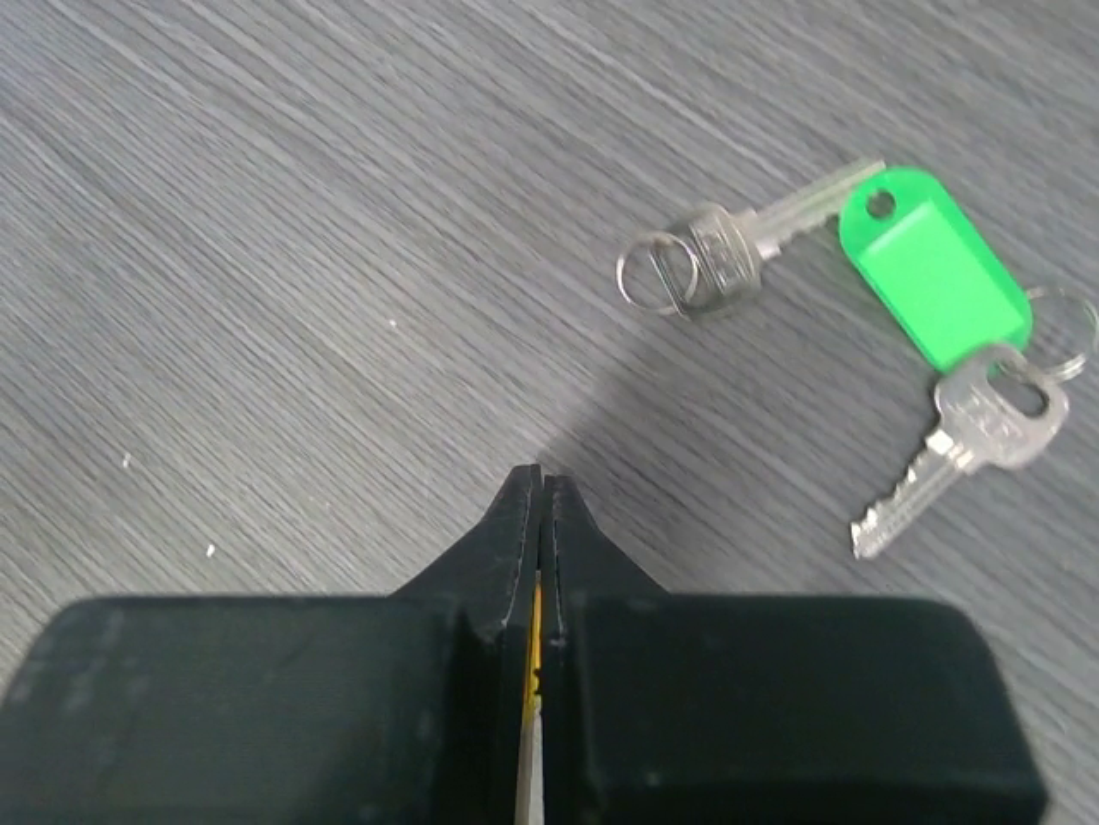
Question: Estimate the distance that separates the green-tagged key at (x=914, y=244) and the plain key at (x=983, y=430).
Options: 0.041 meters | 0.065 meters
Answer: 0.041 meters

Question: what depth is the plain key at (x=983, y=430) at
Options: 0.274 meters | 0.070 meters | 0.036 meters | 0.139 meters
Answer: 0.139 meters

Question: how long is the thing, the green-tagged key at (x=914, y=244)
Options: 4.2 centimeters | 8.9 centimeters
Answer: 4.2 centimeters

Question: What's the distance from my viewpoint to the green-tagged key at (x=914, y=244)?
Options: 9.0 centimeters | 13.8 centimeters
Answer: 13.8 centimeters

